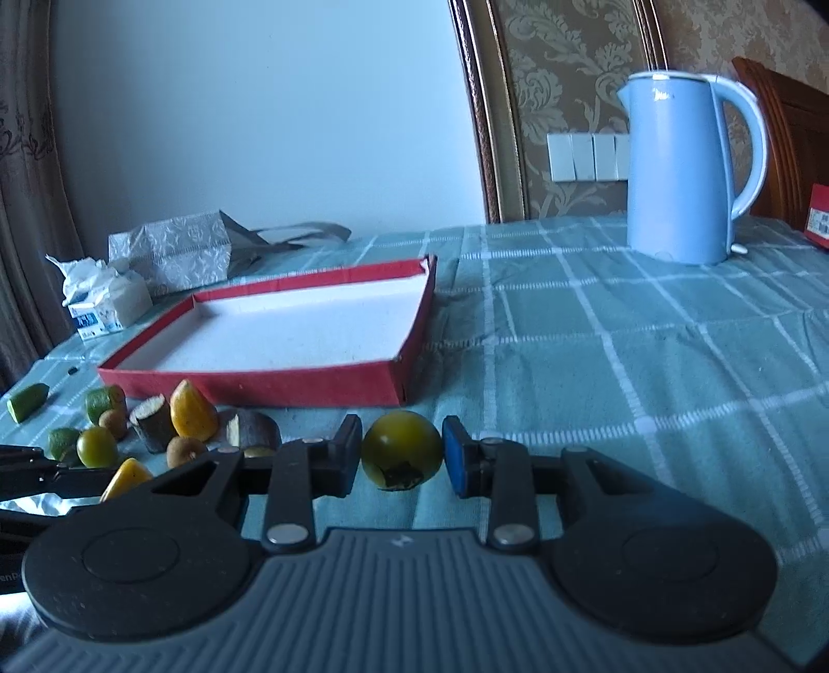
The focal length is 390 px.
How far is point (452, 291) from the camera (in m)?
0.394
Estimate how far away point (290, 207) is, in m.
0.831
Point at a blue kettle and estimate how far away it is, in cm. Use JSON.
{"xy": [683, 208], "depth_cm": 34.4}
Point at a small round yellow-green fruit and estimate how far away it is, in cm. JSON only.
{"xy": [401, 454], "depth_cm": 11.9}
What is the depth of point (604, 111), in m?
0.557
